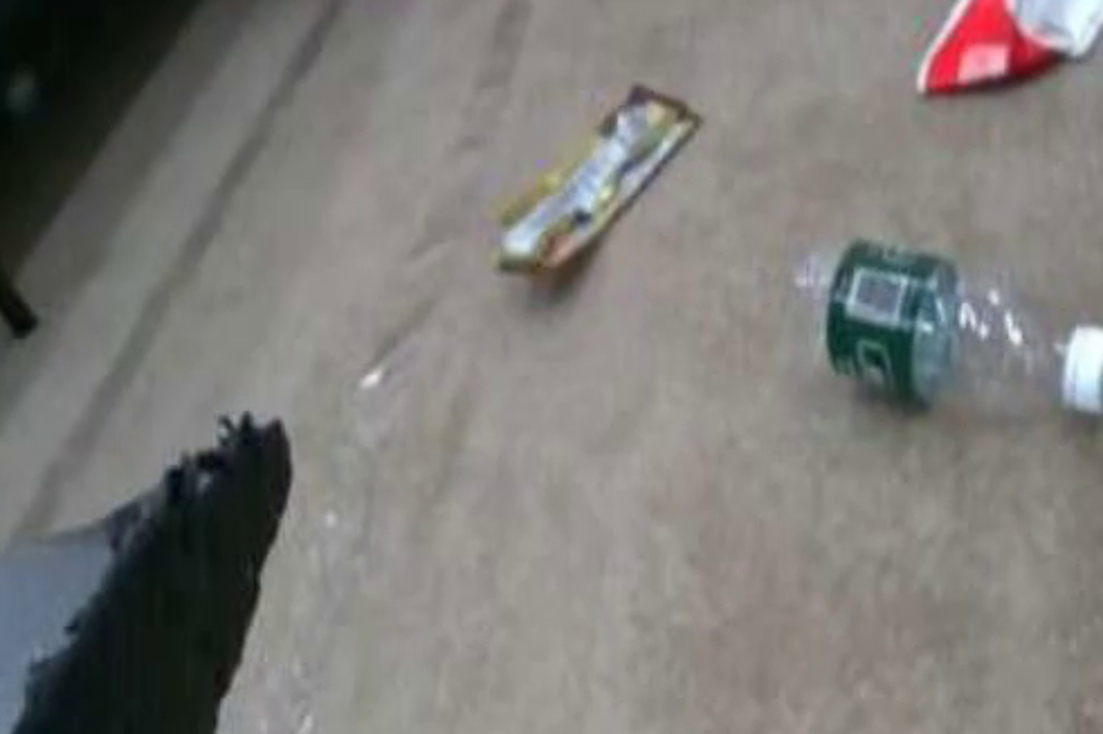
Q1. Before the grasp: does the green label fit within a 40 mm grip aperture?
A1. no

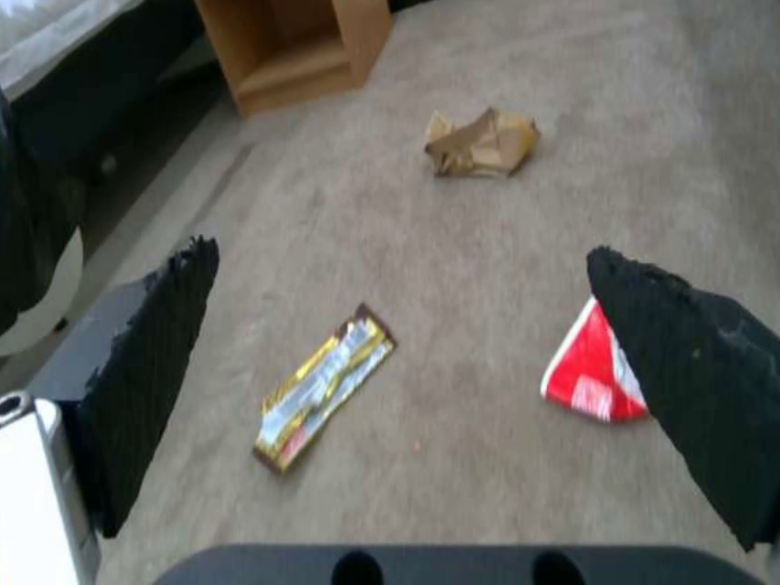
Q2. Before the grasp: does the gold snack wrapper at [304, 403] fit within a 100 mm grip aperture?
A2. yes

